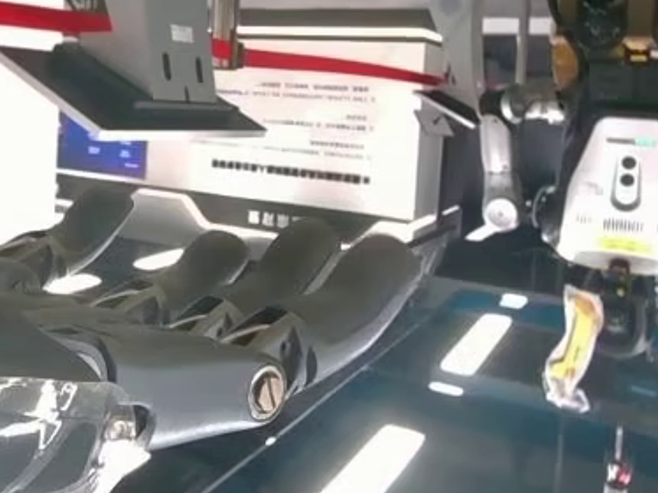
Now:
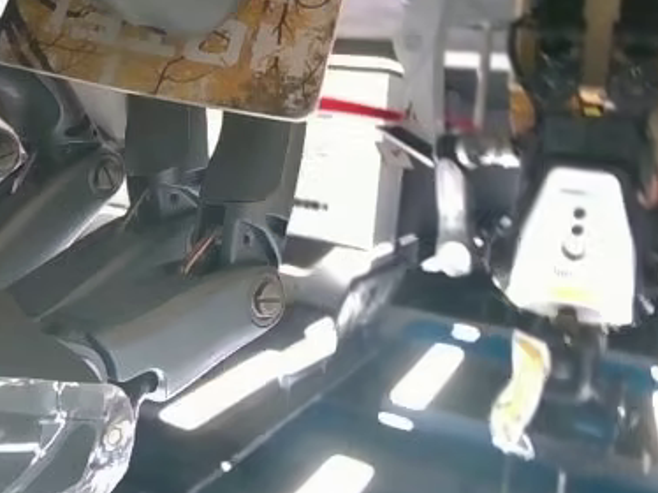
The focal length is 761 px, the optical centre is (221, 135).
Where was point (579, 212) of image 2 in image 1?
[628, 161]
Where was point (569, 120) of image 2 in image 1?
[615, 68]
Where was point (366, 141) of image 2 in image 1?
[405, 110]
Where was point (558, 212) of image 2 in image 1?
[606, 161]
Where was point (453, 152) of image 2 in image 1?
[496, 107]
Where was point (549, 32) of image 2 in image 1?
out of view
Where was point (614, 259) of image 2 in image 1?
out of view
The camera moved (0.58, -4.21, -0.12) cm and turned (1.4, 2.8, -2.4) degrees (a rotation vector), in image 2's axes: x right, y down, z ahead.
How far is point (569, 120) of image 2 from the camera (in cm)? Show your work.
Match in image 1: (615, 68)
Lens distortion: small
With the camera's turn undone = (615, 68) rotated by (-1.4, -2.8, 2.4) degrees = (570, 103)
Shift in y = 103 − 120 = -17 px
Pixels from centre = 103 − 135 = -32 px
Depth = (focal length × move down − pixels from centre × move ahead) ÷ shift = (761 × (-4.21) − (-32) × (-0.12)) ÷ (-17) = (-3203.81 − 3.84) ÷ (-17) = -3207.65 ÷ (-17) = 188.7 cm
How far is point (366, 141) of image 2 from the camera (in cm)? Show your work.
Match in image 1: (405, 110)
Lens distortion: small
With the camera's turn undone = (405, 110) rotated by (-1.4, -2.8, 2.4) degrees = (366, 136)
Shift in y = 136 − 141 = -5 px, too small to triangulate
Depth by eye ≈ 756.7 cm
